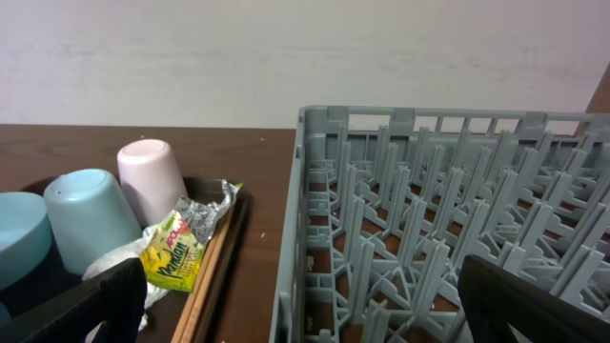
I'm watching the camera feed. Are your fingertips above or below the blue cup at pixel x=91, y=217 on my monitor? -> The fingertips appear below the blue cup at pixel x=91, y=217 in the 2D image.
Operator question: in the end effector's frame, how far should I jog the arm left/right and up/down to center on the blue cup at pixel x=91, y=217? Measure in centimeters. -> You'd move 19.2cm to the left and 8.4cm down.
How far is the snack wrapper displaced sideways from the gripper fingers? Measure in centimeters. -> 12.6cm to the left or so.
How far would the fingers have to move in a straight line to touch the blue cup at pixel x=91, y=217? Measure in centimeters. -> Roughly 26.5cm.
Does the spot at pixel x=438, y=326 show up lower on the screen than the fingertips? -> Yes.
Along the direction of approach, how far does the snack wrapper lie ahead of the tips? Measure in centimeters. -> Approximately 16.5cm.
